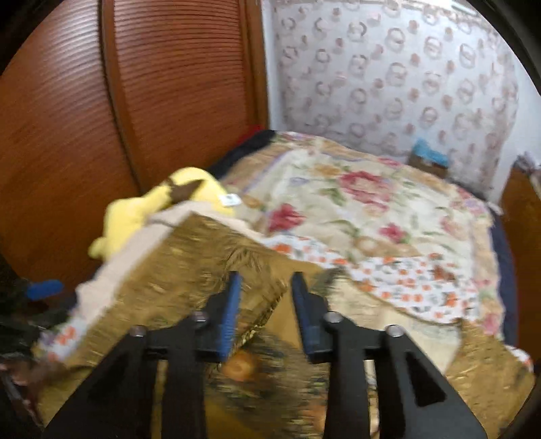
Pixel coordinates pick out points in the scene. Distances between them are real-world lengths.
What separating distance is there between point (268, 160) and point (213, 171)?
260 mm

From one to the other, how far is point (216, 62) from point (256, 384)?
3.413ft

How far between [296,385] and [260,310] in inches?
3.17

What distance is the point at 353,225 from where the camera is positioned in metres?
0.652

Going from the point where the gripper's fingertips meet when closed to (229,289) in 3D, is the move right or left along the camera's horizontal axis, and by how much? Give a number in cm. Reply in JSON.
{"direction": "left", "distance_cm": 1.9}

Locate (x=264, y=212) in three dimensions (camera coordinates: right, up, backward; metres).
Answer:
(0.001, 0.039, -0.713)

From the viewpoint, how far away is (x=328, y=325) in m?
0.072

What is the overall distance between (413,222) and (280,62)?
177.7 cm

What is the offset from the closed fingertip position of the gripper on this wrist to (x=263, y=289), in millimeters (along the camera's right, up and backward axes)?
(-2, -29, -72)

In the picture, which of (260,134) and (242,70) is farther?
(260,134)

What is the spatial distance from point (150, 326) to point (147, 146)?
2.241 ft

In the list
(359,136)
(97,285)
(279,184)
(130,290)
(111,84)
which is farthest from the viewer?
(359,136)

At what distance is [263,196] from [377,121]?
4.505 feet

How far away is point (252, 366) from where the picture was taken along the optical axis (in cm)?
15.3

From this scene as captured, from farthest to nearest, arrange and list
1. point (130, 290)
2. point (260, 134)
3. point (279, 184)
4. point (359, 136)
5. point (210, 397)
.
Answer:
point (359, 136), point (260, 134), point (279, 184), point (130, 290), point (210, 397)

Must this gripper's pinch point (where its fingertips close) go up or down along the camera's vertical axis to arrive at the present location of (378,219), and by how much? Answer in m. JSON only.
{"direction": "up", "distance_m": 0.052}

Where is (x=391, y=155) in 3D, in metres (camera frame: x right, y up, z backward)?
(1.111, 0.595, -1.506)

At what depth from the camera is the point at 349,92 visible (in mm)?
1391

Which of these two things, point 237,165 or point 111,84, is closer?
point 111,84

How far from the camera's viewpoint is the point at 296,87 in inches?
63.60

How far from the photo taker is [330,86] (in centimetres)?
143.9

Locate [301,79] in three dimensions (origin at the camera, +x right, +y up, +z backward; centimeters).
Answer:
(33.8, 130.8, -153.7)

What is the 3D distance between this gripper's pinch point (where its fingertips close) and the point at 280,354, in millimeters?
87

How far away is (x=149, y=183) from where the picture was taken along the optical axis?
695mm

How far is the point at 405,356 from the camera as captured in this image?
50mm

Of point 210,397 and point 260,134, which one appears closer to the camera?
point 210,397

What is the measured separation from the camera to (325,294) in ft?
0.662
